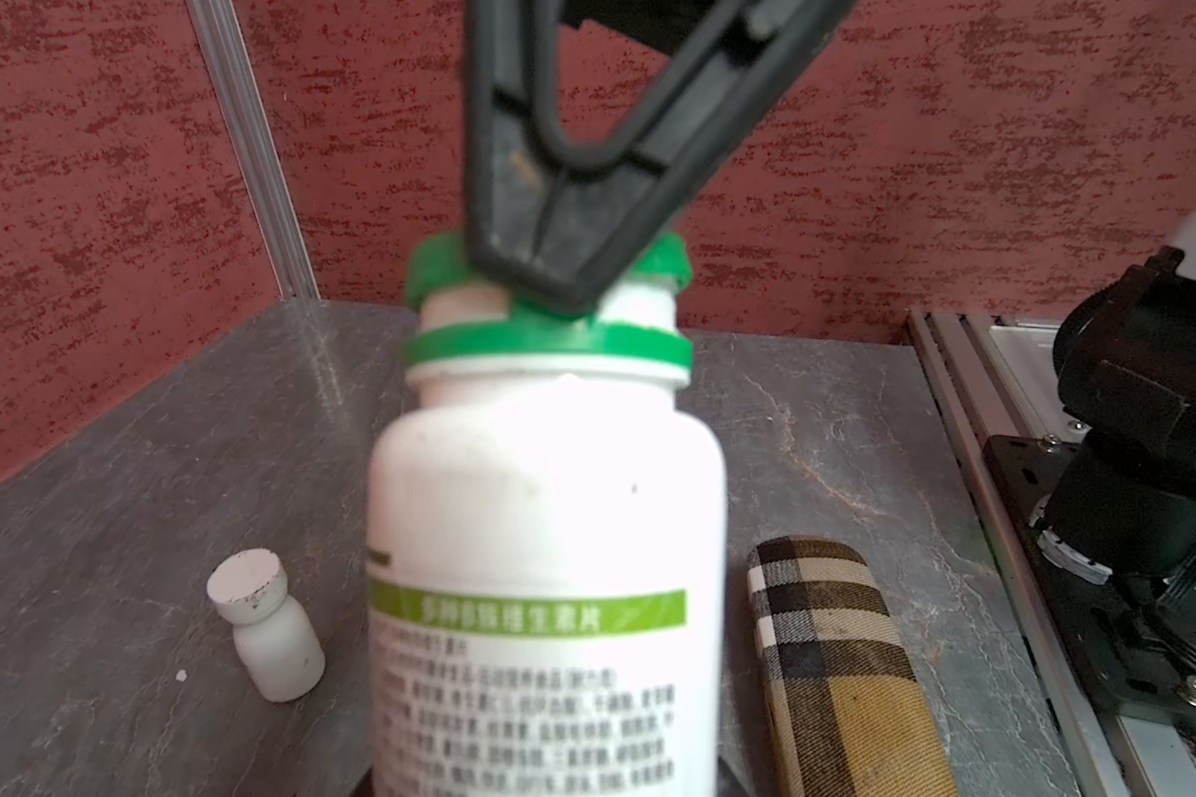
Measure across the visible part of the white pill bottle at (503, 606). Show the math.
Physical size ≈ 4.4 cm
Opposite edges: (371, 606), (722, 606)
Size in the image = 722 − 371 = 351 px
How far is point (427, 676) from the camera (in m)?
0.065
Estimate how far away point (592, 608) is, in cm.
6.2
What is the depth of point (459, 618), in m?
0.063
